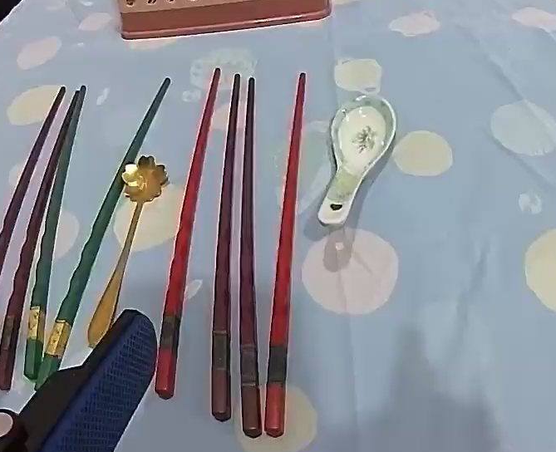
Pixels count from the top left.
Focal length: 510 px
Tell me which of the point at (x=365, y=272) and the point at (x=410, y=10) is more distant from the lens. point at (x=410, y=10)
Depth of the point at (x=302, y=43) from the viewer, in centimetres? 37.6
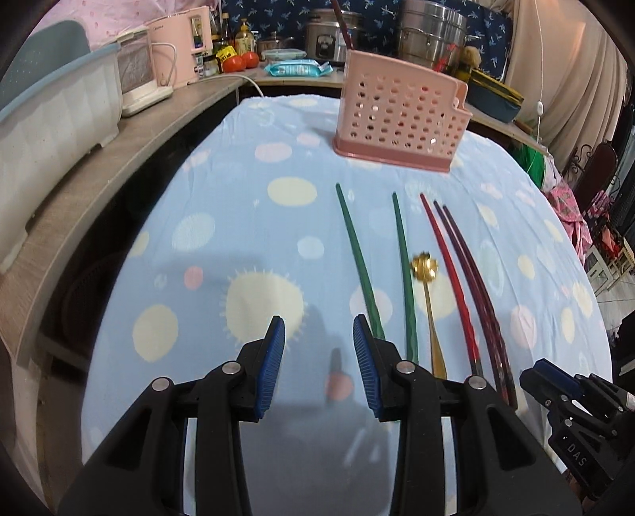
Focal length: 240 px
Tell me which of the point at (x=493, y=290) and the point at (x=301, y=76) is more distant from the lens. point at (x=301, y=76)
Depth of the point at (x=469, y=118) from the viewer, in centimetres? 25.5
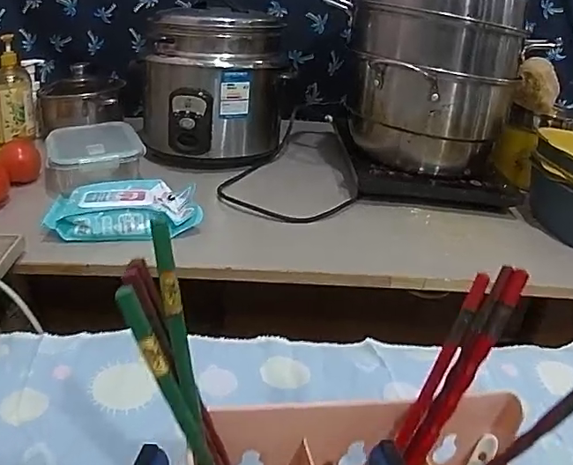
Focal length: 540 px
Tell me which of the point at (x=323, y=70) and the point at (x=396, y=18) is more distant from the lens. point at (x=323, y=70)
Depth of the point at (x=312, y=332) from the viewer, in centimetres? 77.3
